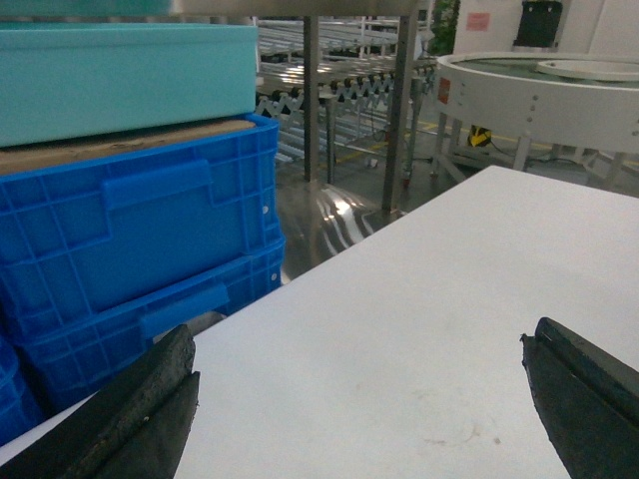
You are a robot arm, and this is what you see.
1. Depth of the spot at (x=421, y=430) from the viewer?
35.1 cm
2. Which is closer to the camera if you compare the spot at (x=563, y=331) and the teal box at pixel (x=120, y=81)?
The spot at (x=563, y=331)
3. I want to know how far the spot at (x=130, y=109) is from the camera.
43.2 cm
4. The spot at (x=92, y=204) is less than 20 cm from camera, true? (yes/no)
No
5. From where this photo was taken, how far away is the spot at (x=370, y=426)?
35.5 cm
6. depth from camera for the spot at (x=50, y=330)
38.6 cm
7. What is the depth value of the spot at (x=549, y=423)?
9.7 cm
